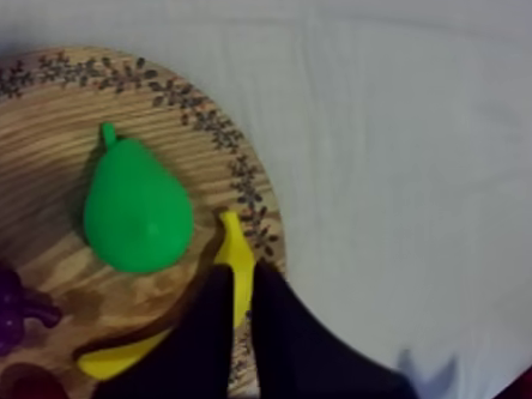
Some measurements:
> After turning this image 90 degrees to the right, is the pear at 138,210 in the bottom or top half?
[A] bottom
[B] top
[B] top
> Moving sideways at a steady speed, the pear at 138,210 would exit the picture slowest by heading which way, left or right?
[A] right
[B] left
[A] right
